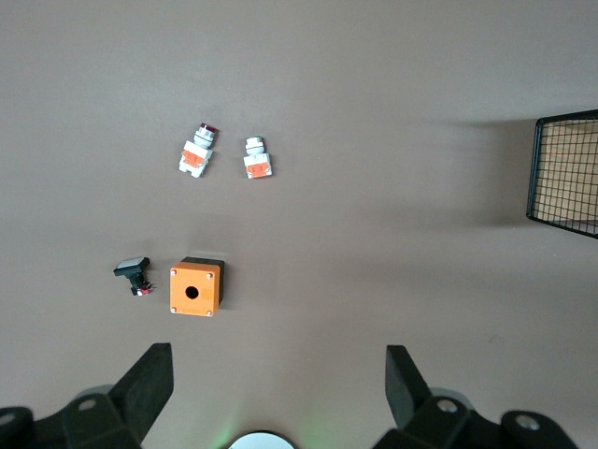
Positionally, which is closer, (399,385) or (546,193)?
(399,385)

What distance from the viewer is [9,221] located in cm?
63.1

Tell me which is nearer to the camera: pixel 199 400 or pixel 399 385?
pixel 399 385

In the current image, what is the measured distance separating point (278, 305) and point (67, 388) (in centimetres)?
45.2

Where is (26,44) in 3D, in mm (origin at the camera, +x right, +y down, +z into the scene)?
(-435, -291, 569)

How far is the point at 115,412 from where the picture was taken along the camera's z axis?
0.331ft

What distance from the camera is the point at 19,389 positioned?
0.70m

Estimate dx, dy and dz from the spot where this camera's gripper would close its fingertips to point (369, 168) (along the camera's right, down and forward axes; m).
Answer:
(0.120, -0.159, 0.423)

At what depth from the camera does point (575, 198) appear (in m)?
0.56

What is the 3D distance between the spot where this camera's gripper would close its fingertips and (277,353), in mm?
526

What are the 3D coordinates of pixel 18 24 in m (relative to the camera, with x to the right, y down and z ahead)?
(-0.443, -0.318, 0.564)

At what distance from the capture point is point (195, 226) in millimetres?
620

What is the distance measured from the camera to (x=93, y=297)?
655 mm

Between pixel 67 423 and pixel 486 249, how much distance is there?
24.89 inches

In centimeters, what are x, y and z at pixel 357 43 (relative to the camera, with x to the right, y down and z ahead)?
(8.5, -28.2, 54.9)

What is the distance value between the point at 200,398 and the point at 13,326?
37.4 centimetres

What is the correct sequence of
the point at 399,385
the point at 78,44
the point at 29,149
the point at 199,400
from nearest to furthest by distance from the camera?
the point at 399,385, the point at 78,44, the point at 29,149, the point at 199,400

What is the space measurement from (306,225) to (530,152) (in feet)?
1.24

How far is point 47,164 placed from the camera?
60.7cm

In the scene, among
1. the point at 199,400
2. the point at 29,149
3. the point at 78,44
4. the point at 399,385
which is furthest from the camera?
the point at 199,400

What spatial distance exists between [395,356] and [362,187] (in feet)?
1.55

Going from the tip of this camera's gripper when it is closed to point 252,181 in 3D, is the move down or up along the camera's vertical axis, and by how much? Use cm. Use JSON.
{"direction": "up", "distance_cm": 14.1}

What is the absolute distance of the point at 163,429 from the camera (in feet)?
2.32

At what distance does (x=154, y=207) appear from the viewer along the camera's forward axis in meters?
0.62

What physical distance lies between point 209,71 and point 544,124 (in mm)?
525

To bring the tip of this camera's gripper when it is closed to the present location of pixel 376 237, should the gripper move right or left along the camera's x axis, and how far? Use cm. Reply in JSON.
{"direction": "right", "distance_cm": 13.5}

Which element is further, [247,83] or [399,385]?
[247,83]
